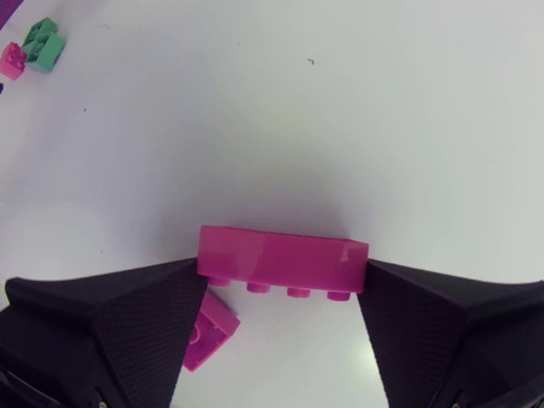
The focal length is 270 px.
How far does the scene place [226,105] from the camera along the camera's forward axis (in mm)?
138

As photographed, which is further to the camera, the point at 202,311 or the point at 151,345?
the point at 202,311

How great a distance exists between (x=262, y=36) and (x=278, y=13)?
0.84 inches

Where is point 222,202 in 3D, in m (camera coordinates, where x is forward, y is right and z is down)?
(0.134, -0.024, -0.001)

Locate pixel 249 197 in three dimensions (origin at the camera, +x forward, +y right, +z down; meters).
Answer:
(0.132, -0.011, -0.003)

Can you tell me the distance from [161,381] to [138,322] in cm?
2.8

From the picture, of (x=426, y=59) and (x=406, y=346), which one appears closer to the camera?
(x=406, y=346)

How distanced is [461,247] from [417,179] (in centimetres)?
4.5

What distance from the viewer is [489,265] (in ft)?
0.373

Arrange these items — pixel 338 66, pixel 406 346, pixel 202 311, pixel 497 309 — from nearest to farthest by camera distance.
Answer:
pixel 497 309, pixel 406 346, pixel 202 311, pixel 338 66

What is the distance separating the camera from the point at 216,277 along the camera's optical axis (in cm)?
10.8

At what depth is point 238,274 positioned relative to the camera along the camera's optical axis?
0.105 meters

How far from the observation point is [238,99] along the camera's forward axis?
0.137m

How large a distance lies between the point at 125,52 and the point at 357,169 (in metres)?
0.173

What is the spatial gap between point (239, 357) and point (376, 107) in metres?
0.149

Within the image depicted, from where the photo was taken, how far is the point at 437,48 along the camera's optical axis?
126 millimetres

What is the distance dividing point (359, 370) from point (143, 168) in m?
0.160

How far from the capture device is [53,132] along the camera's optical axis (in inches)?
6.08

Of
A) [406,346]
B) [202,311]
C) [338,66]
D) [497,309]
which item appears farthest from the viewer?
[338,66]

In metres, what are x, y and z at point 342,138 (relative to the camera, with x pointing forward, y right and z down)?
(0.129, 0.035, -0.032)

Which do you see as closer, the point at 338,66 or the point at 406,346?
the point at 406,346

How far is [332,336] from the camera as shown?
0.402 feet

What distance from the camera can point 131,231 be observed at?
139mm
